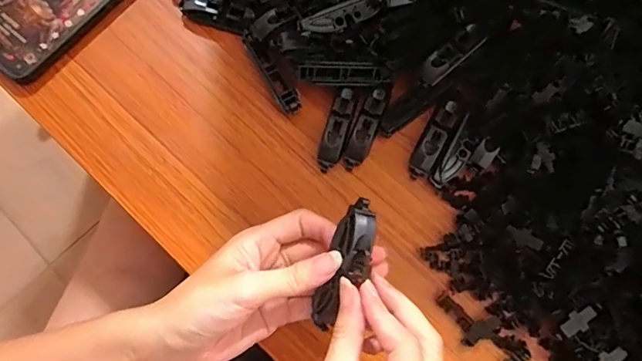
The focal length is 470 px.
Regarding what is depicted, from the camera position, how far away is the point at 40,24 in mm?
383

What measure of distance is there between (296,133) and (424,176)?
107 millimetres

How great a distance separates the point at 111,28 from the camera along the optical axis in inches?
15.66

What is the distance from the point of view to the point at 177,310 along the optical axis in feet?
0.858

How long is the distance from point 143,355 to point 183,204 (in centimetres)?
12.3

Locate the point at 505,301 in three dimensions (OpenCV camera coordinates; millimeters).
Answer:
(137, 90, 351)

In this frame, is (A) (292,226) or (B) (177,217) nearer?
(A) (292,226)

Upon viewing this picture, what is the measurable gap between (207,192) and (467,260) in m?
0.203

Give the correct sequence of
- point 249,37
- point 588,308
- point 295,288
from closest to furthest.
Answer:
1. point 295,288
2. point 588,308
3. point 249,37

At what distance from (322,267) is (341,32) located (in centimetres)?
19.4

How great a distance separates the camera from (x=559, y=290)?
1.091 feet

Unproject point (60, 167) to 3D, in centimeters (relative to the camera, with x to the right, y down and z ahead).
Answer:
(-55.2, -2.7, 100.1)

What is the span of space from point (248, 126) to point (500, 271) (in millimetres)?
220

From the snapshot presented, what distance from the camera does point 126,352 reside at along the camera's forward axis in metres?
0.269

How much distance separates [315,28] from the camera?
0.365 meters

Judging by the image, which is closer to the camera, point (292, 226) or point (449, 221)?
point (292, 226)

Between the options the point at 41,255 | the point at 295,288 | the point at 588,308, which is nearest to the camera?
the point at 295,288

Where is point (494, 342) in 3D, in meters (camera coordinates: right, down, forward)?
(0.126, 0.118, 0.344)

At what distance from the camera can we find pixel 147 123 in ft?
1.244

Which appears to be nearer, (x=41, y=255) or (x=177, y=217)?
(x=177, y=217)

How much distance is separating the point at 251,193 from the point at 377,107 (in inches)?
4.66

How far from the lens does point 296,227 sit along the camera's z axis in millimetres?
292

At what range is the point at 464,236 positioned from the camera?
0.354 metres
